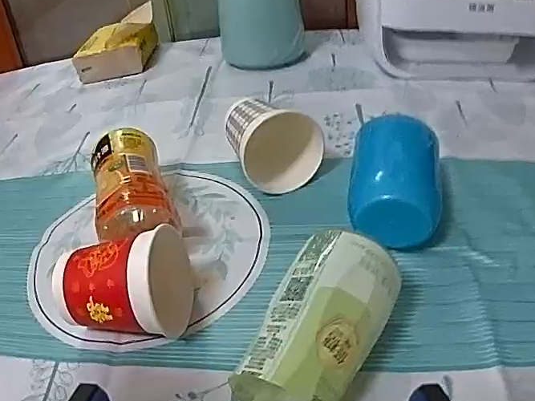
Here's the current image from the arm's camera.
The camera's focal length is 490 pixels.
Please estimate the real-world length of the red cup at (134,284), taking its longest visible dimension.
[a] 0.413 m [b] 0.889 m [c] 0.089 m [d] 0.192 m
[c] 0.089 m
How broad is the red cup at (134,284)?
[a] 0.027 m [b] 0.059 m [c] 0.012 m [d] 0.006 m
[b] 0.059 m
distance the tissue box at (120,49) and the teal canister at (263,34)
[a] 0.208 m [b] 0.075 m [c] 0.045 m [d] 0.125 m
[a] 0.208 m
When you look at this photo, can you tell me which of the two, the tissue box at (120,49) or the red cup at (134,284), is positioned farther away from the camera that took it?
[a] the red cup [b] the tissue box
[b] the tissue box
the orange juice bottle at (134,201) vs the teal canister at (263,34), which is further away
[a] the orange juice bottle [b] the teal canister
[b] the teal canister
